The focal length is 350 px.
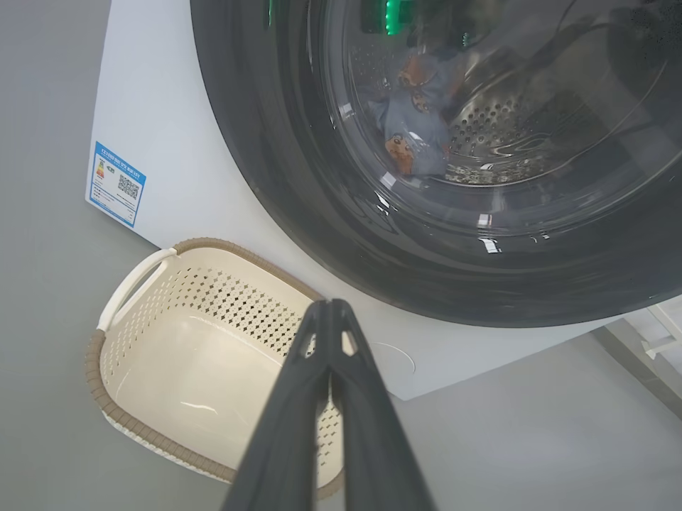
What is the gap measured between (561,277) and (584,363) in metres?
1.007

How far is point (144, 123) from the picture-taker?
1.158ft

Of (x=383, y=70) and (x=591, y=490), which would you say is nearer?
(x=383, y=70)

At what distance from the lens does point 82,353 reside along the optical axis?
1.270 ft

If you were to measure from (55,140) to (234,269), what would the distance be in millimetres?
350

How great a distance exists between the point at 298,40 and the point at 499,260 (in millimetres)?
261

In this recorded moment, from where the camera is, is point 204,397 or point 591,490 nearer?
point 204,397

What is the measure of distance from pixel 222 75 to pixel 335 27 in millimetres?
99

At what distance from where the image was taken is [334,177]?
1.044 feet

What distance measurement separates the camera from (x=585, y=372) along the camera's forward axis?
104.9 cm

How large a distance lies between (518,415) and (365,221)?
67.2 centimetres

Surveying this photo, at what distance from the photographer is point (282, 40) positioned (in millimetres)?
252

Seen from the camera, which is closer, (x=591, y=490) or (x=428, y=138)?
(x=428, y=138)

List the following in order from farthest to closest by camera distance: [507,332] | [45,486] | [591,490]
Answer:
[591,490] → [507,332] → [45,486]

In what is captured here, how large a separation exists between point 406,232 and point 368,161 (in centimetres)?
7.9

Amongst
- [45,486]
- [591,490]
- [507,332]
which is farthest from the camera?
[591,490]

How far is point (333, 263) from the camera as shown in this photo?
37.5cm

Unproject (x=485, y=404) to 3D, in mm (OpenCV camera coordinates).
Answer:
(295, 305, 716)

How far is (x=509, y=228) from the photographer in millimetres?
339

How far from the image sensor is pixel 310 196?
32.7 centimetres

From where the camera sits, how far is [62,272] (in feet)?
1.370

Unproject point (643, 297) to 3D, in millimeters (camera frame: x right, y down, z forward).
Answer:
(262, 37, 296)

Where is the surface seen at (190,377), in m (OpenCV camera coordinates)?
(-0.194, 0.158, 0.448)
